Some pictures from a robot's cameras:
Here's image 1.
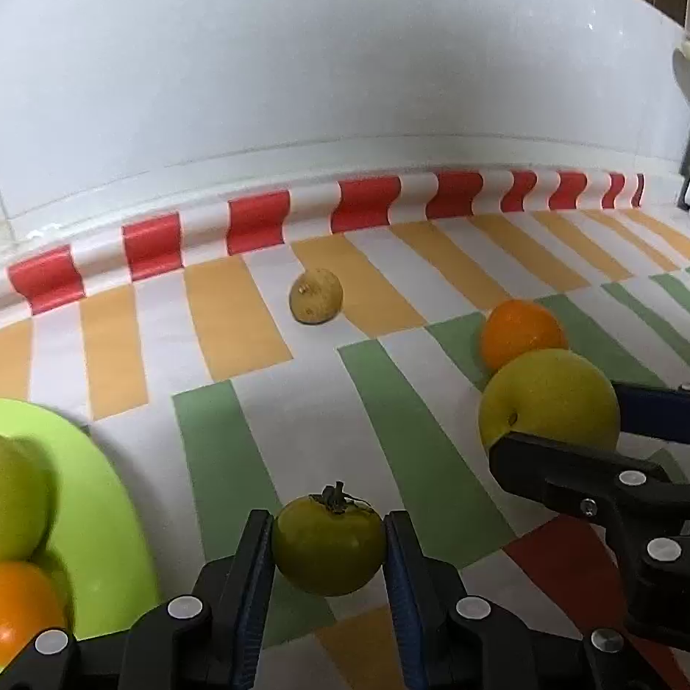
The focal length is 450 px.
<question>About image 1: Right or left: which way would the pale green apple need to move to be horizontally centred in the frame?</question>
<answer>left</answer>
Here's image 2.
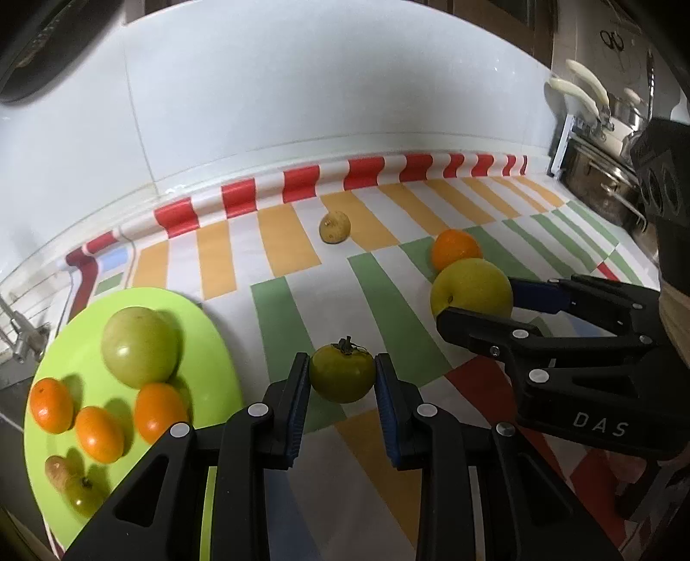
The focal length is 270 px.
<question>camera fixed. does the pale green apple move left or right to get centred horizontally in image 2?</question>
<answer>left</answer>
